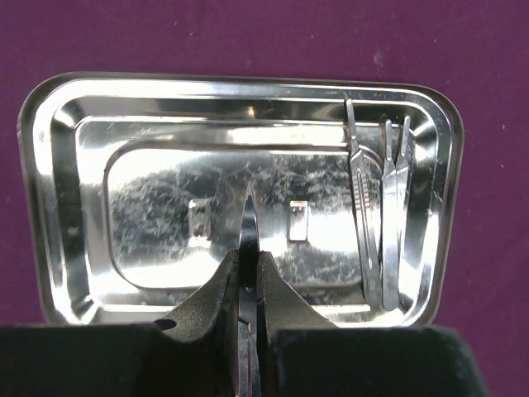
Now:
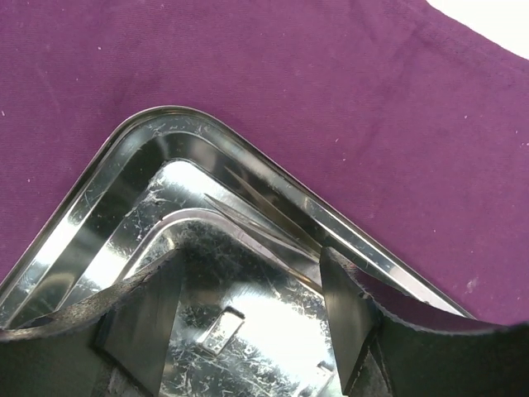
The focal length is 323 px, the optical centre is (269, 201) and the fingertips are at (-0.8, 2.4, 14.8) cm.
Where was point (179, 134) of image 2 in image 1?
[68, 103]
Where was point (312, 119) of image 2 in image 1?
[147, 21]
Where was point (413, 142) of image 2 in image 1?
out of view
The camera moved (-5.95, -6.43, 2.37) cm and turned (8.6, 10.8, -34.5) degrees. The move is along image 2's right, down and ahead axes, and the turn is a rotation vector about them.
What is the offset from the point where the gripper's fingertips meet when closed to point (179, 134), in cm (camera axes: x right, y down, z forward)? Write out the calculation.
Match in image 1: (68, 103)
Lens distortion: small
Corrected for the turn = (68, 103) rotated by (-8.6, -10.8, 34.5) degrees = (80, 24)
Shift in y = 24 - 134 = -110 px
Pixels from centre = 24 - 201 = -177 px
Depth = (focal length * move down - pixels from centre * move ahead) / shift = (323 * (-6.43) - (-177) * 2.37) / (-110) = (-2076.89 - (-419.49)) / (-110) = -1657.4 / (-110) = 15.1 cm
Right of the camera = (x - centre x) * depth / focal length = (179 - 269) * 15.1 / 323 = -4.2 cm
Down from the camera = (y - centre y) * depth / focal length = (134 - 201) * 15.1 / 323 = -3.1 cm
Offset = (right, down, depth) - fingertips = (-4.2, -3.1, 15.1) - (-0.8, 2.4, 14.8) = (-3.4, -5.5, 0.3) cm
Would the fingertips close on that exact spot? no
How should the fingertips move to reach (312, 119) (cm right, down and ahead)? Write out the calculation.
Match in image 1: (147, 21)
Lens distortion: small
Corrected for the turn = (147, 21) rotated by (-8.6, -10.8, 34.5) degrees = (200, 17)
Shift in x = 200 - 312 = -112 px
Pixels from centre = 200 - 269 = -69 px
Depth = (focal length * move right - pixels from centre * move ahead) / shift = (323 * (-5.95) - (-69) * 2.37) / (-112) = (-1921.85 - (-163.53)) / (-112) = -1758.32 / (-112) = 15.7 cm
Right of the camera = (x - centre x) * depth / focal length = (312 - 269) * 15.7 / 323 = 2.1 cm
Down from the camera = (y - centre y) * depth / focal length = (119 - 201) * 15.7 / 323 = -4.0 cm
Offset = (right, down, depth) - fingertips = (2.1, -4.0, 15.7) - (-0.8, 2.4, 14.8) = (2.9, -6.4, 0.9) cm
Would the fingertips close on that exact spot? no
